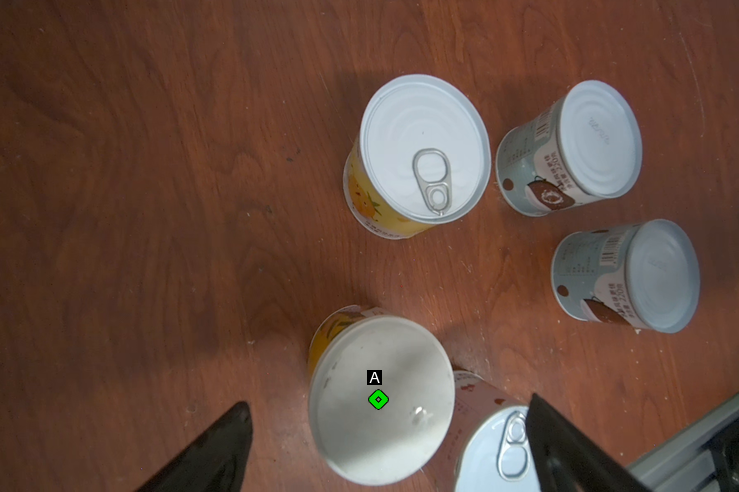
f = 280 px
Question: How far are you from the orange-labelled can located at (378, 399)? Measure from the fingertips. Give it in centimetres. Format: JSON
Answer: {"result_cm": 2.6}

